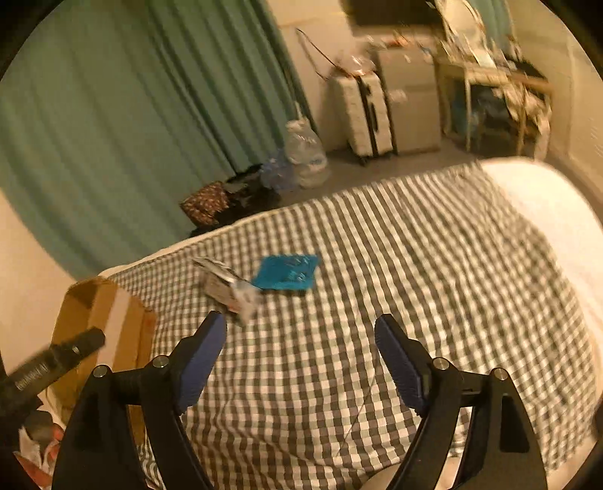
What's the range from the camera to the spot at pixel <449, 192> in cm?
32.6

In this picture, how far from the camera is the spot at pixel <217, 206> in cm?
157.5

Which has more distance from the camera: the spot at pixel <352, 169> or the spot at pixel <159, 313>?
spot at pixel <352, 169>

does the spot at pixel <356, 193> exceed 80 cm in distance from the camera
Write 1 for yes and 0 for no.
0

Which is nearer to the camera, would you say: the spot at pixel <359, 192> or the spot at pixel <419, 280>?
spot at pixel <419, 280>

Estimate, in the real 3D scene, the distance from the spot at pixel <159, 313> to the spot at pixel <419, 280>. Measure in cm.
45.1

